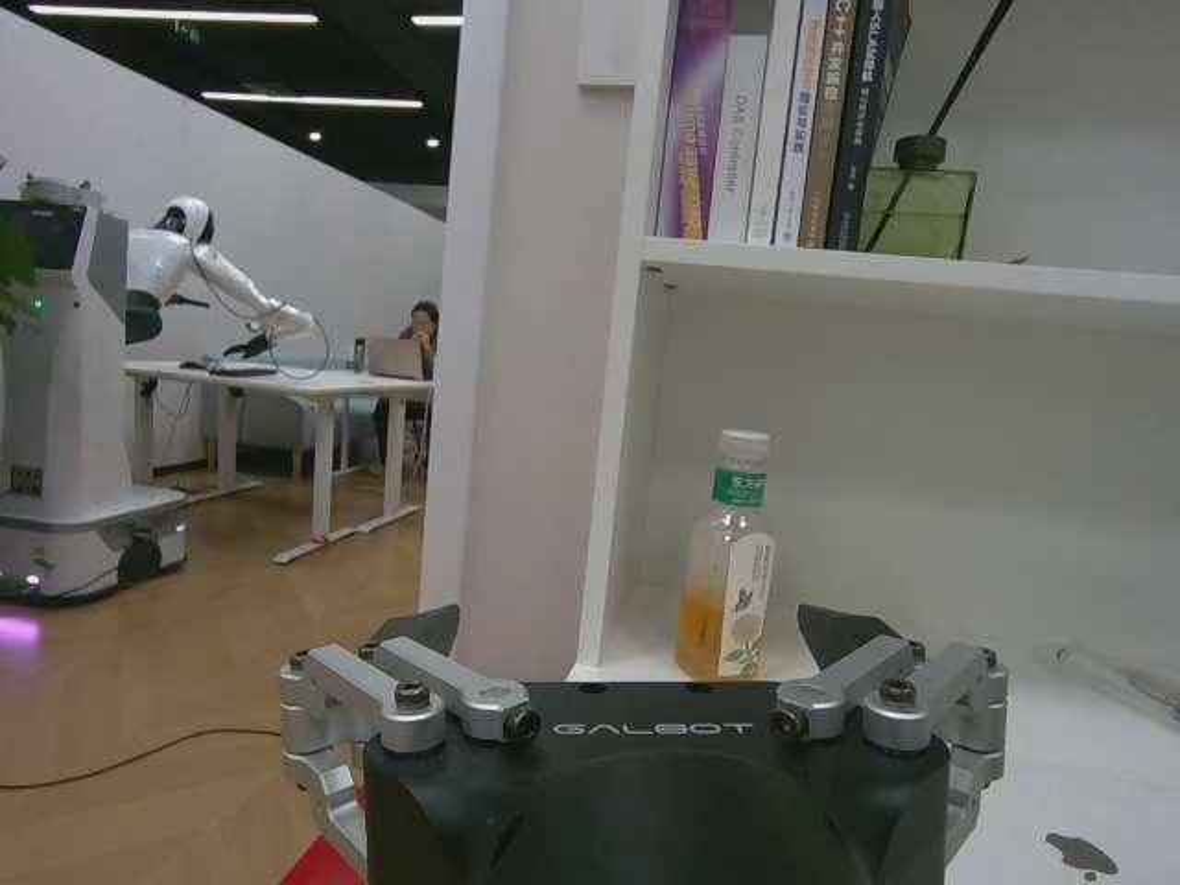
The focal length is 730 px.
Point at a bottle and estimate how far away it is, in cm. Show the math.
Position in the image: (731, 548)
Opposite edges: (688, 551), (774, 562)
Apparent size = sqrt((774 - 688)^2 + (562 - 551)^2) = 87 px
Physical size: about 6.8 cm
Distance = focal length * physical size / apparent size = 730 * 6.8 / 87 = 57.1 cm
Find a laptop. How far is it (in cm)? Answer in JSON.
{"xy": [395, 358], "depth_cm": 434.8}
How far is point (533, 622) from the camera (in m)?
0.877
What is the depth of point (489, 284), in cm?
83.2
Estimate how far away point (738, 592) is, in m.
0.569
